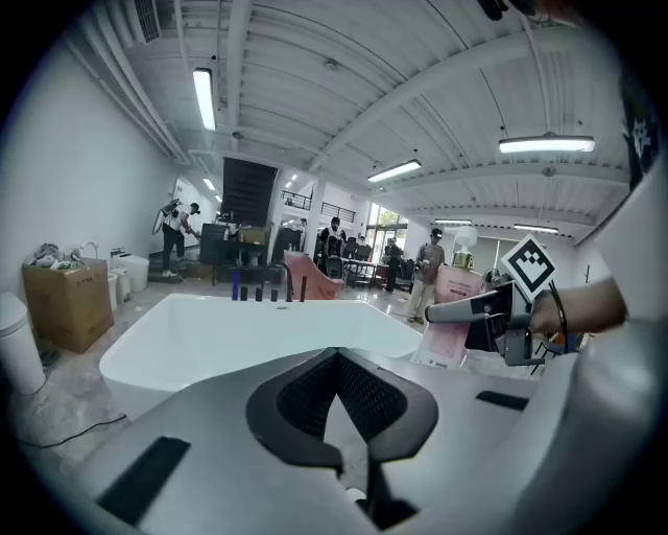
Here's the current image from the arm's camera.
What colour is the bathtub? White
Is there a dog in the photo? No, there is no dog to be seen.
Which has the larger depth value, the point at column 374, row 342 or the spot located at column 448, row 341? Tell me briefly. the point at column 374, row 342
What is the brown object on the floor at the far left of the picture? It is a cardboard box with things piled on top.
